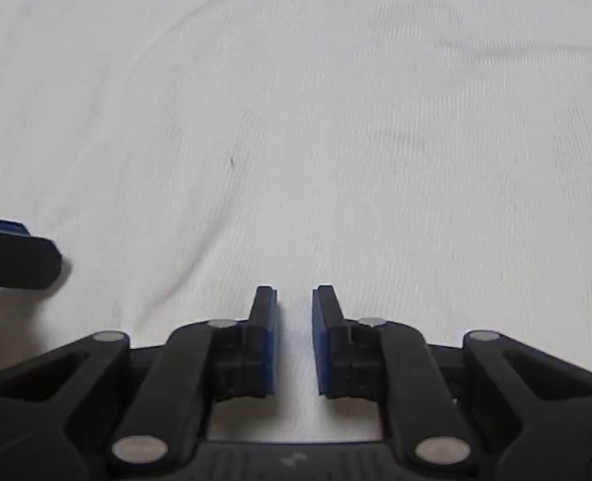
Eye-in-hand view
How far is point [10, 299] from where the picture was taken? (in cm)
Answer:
Approximately 17.9cm
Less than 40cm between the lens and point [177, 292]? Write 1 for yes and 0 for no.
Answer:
1
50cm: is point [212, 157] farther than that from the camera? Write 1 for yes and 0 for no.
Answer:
0
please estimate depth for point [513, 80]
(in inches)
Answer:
Approximately 8.5in
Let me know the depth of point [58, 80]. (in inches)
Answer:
Approximately 9.1in
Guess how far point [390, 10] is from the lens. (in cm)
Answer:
Approximately 24.1cm
